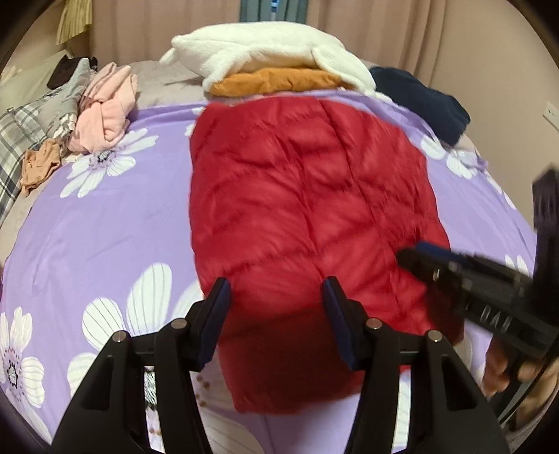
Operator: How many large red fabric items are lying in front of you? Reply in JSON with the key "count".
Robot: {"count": 1}
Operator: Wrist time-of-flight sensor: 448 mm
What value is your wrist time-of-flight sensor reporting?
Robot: It reads 448 mm.
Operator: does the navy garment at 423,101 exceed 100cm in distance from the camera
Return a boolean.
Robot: False
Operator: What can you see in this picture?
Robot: A puffy red fabric item lies on a purple sheet with white flowers, with other folded clothes and fabrics behind it and black gripper fingers in the foreground.
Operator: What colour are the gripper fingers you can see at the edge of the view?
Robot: The gripper fingers are black.
